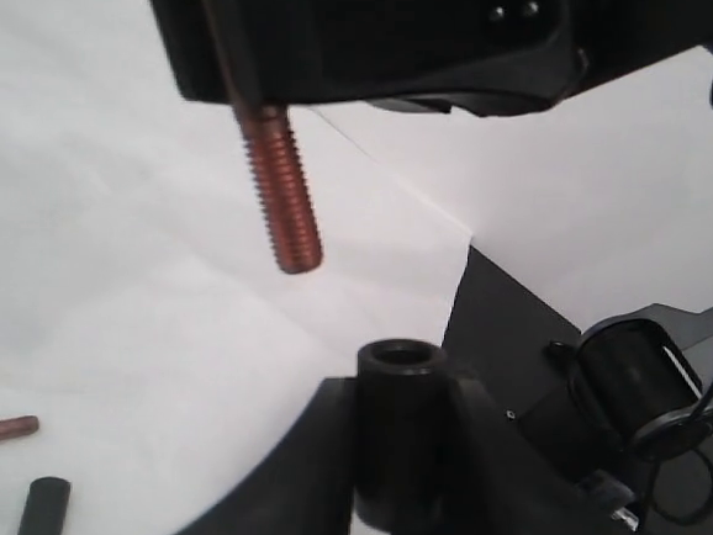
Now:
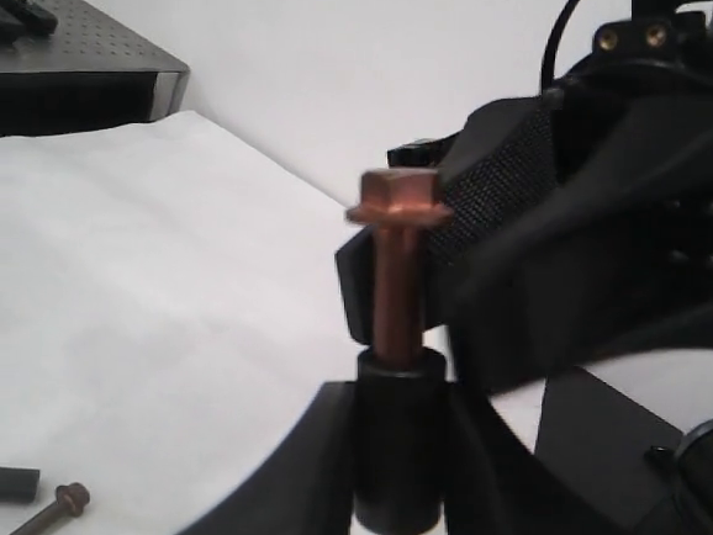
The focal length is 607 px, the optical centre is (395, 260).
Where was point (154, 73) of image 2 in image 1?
out of view
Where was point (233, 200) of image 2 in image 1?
[135, 48]
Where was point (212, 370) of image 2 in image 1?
[103, 231]
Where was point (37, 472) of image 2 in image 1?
out of view
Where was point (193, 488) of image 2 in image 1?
[76, 351]
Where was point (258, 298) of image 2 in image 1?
[160, 160]
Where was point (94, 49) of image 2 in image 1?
out of view
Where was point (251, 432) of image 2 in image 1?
[145, 298]
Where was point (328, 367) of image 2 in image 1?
[236, 240]
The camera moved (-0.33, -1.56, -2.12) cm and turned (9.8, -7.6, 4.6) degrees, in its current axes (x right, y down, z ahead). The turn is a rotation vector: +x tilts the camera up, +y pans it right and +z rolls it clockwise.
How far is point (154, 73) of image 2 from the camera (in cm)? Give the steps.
Match in image 1: out of view, so can't triangulate
Depth by eye ≈ 76.1 cm
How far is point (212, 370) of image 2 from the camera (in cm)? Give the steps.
Match in image 1: (103, 231)
Lens distortion: small
Without the rotation = (103, 231) rotated by (-9.8, 7.6, -4.6) degrees = (197, 354)
Parallax in y = 354 - 370 = -16 px
Pixels from centre = 354 - 260 = 94 px
Depth = (focal length · move down - pixels from centre · move ahead) / parallax = (607 · (-1.56) - 94 · (-2.12)) / (-16) = (-946.92 - (-199.28)) / (-16) = -747.64 / (-16) = 46.7 cm
